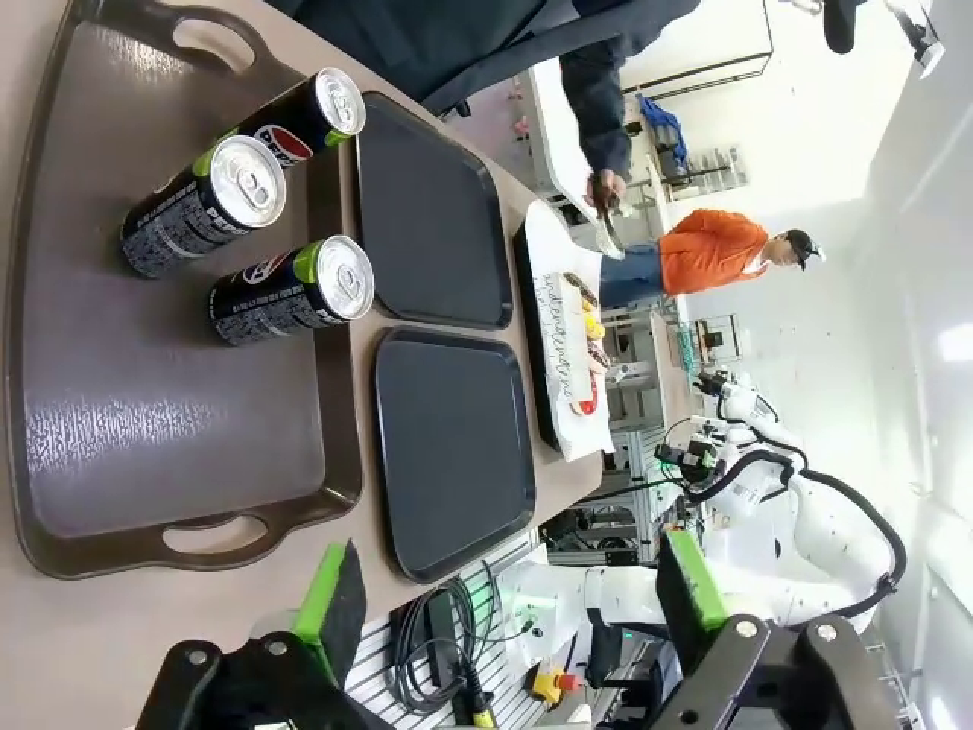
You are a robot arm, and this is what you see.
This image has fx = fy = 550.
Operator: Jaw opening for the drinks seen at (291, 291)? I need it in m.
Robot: 0.046 meters
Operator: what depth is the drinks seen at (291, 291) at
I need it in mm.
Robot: Roughly 311 millimeters.
